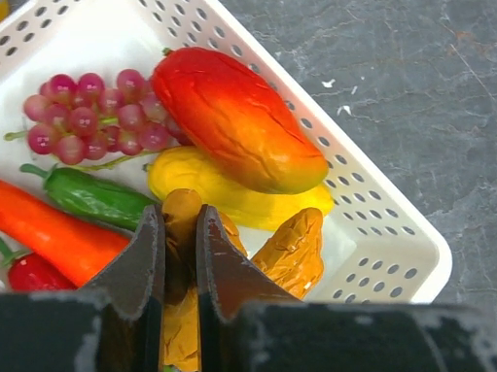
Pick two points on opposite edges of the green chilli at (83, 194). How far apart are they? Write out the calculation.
True size: about 2.5 cm
Edge pixels: (77, 215), (90, 176)
Size in the image = sqrt((90 - 77)^2 + (215 - 176)^2) = 41 px
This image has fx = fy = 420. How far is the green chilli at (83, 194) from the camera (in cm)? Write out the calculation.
Depth = focal length * true size / size in the image = 420 * 2.5 / 41 = 25.6 cm
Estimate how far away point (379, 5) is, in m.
0.348
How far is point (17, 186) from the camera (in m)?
0.280
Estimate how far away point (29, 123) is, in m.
0.288
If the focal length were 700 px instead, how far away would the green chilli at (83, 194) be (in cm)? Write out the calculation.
Depth = focal length * true size / size in the image = 700 * 2.5 / 41 = 42.7 cm
